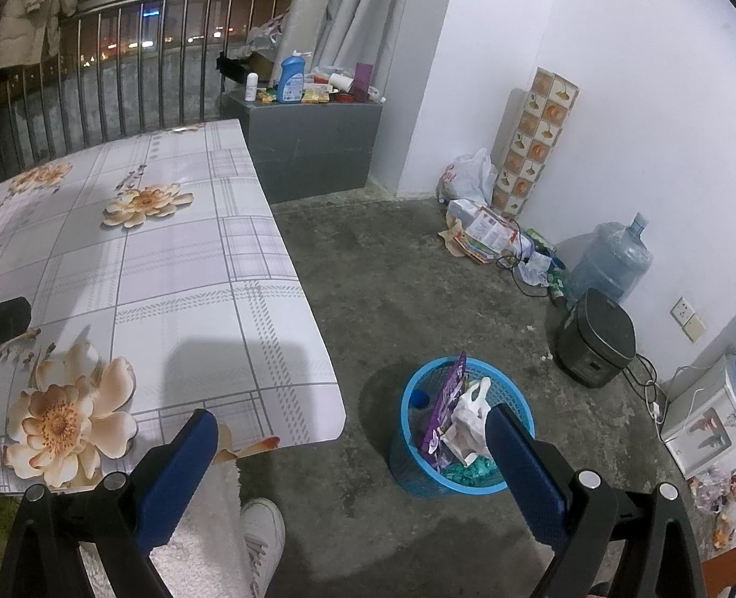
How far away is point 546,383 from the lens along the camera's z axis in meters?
0.886

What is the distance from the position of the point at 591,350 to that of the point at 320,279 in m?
0.854

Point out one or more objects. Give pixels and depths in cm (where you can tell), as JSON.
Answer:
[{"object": "dark cooker", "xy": [596, 338], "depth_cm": 80.3}, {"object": "water jug", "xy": [609, 262]}, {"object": "white plastic bag", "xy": [472, 411], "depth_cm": 50.9}, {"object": "grey cabinet", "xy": [310, 136], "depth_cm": 112.3}, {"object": "blue plastic basket", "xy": [420, 473], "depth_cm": 48.2}, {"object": "purple wrapper", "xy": [447, 400], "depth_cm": 50.9}]

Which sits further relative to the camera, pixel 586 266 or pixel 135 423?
pixel 586 266

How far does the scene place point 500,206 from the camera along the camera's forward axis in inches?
58.13

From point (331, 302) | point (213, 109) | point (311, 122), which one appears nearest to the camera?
point (331, 302)

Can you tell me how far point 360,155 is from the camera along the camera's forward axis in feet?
4.358

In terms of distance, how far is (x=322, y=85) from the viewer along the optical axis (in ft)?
3.537

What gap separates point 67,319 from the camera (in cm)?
18.7

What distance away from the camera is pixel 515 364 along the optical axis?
0.915 meters

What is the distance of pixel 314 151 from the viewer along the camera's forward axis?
1185mm

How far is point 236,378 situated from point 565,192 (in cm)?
156.6

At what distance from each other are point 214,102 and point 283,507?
2555 millimetres

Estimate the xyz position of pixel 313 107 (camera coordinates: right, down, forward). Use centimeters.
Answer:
(-18.4, -68.5, 103.8)

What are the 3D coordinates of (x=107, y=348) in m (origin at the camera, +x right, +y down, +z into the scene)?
(-0.185, 0.032, 0.182)

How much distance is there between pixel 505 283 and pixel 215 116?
2.276 metres

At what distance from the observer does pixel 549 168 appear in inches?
51.61

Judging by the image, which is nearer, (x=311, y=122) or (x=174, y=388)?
(x=174, y=388)
